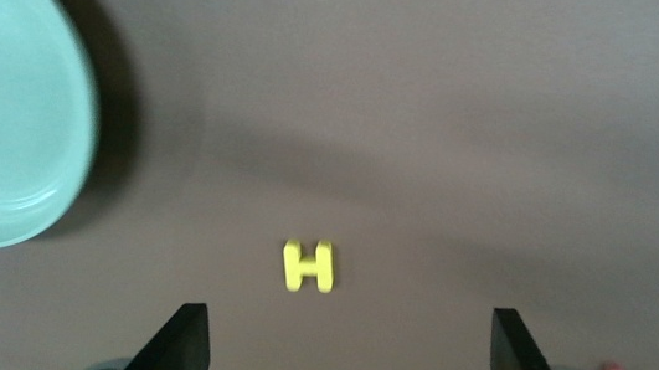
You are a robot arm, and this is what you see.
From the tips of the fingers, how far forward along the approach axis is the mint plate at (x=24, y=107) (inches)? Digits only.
5.1
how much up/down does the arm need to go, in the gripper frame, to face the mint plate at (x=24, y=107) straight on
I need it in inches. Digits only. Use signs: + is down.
-3.0
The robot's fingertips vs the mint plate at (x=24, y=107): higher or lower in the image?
lower
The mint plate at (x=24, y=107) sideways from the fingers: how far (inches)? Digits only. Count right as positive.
-8.1
